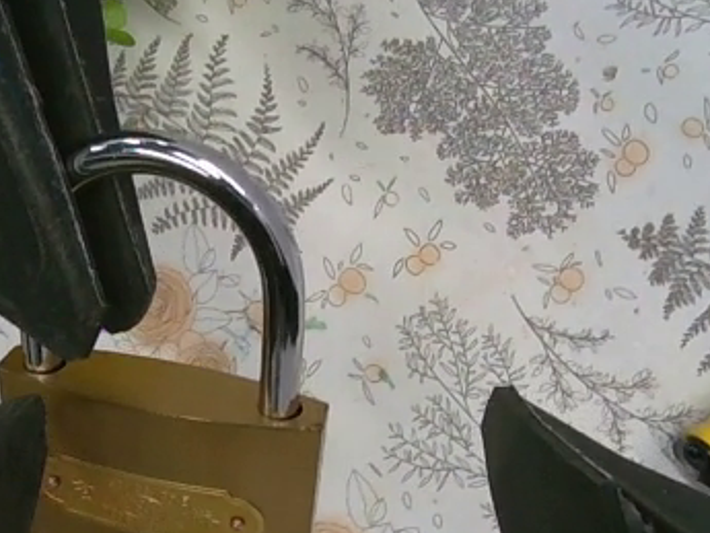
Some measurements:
[INFO] sideways alignment to the silver shackle: 2.0 centimeters to the left.
[INFO] gripper advance to level with the silver shackle: 2.5 centimeters.
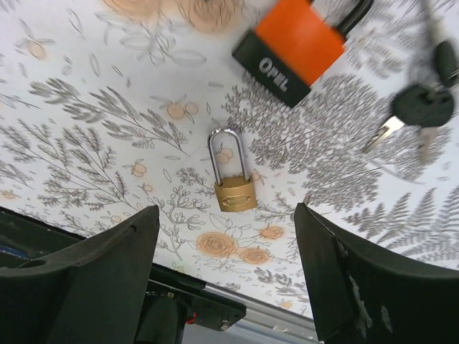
[INFO] sideways alignment to the thin metal key blade at (392, 125): 10.6 centimeters to the right.
[INFO] gripper advance to level with the thin metal key blade at (392, 125): 6.0 centimeters.
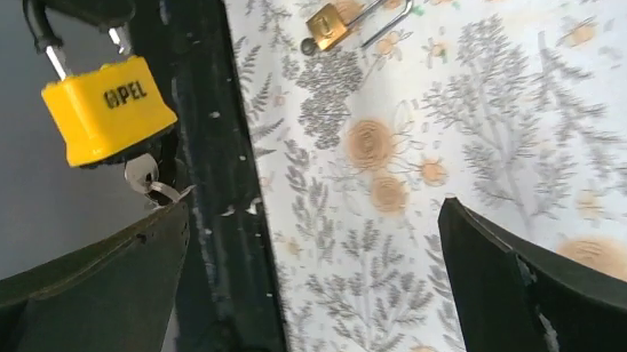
[INFO] sideways alignment to the padlock at (108, 110): 8.4 centimeters to the left.
[INFO] gripper advance to level with the padlock at (108, 110): 4.9 centimeters.
